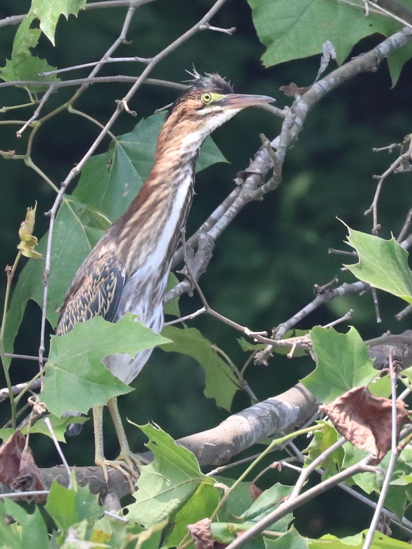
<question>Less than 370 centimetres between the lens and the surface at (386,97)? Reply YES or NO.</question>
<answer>YES</answer>
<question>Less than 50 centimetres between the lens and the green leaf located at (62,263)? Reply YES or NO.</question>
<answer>NO</answer>
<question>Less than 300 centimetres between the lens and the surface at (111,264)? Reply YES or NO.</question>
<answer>YES</answer>
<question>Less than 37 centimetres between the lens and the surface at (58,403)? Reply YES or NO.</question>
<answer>NO</answer>
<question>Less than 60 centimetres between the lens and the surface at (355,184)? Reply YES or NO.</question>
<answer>NO</answer>
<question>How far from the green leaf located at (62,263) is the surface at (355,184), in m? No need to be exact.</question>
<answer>0.47 metres</answer>
